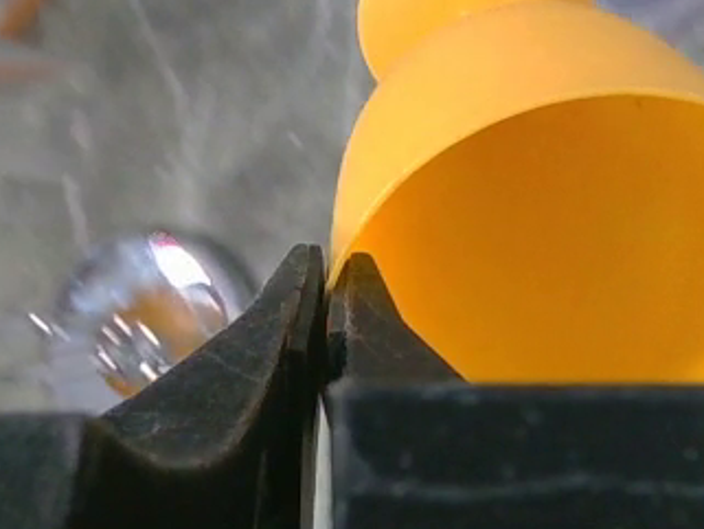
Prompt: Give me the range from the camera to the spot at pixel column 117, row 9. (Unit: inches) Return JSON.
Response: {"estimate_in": 21.4}

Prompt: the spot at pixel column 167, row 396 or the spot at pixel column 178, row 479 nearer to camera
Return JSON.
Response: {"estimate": "spot at pixel column 178, row 479"}

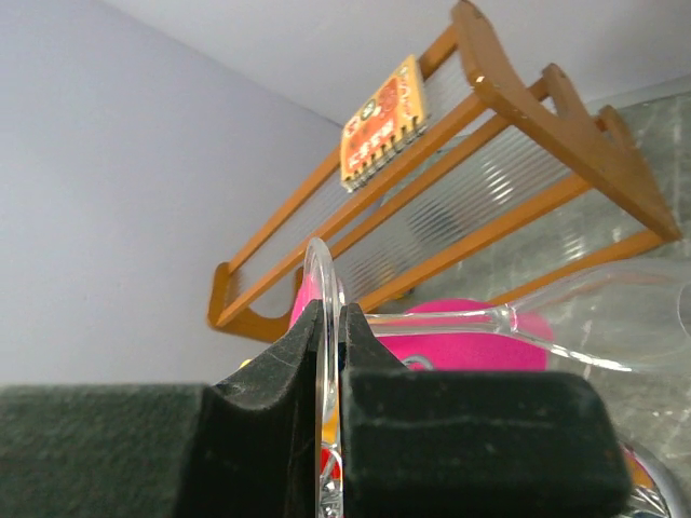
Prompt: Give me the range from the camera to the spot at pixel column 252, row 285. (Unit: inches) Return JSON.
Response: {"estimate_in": 20.9}

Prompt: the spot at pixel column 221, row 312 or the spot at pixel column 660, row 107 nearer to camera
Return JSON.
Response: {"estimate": "spot at pixel column 660, row 107"}

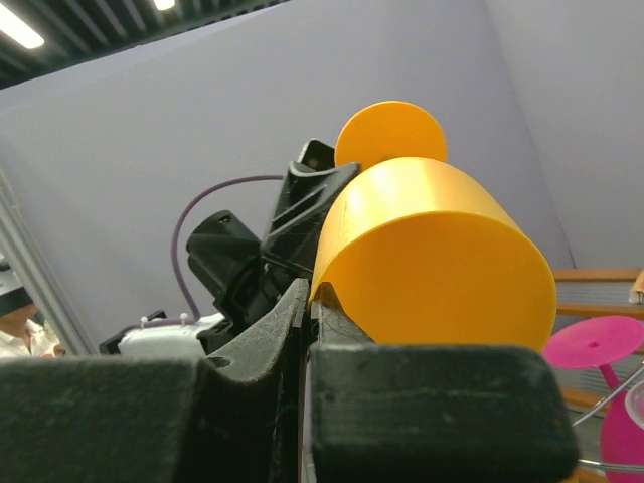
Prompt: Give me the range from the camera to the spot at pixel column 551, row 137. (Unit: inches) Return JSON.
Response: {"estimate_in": 31.3}

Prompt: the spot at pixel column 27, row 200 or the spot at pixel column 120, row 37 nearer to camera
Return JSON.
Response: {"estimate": "spot at pixel column 27, row 200"}

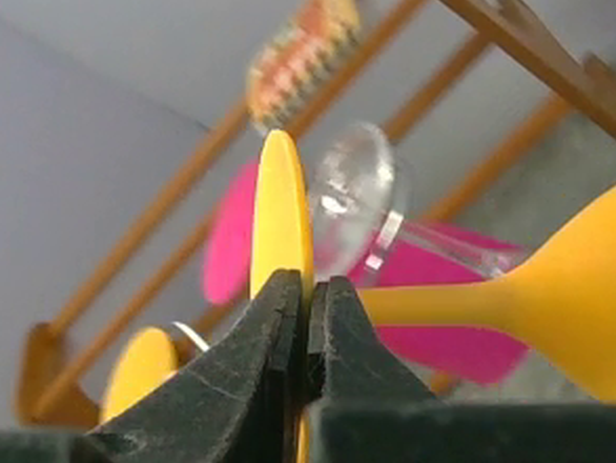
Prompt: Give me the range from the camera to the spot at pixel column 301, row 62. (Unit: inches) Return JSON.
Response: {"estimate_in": 21.5}

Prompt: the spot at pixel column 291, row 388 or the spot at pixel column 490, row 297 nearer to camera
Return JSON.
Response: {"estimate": "spot at pixel column 291, row 388"}

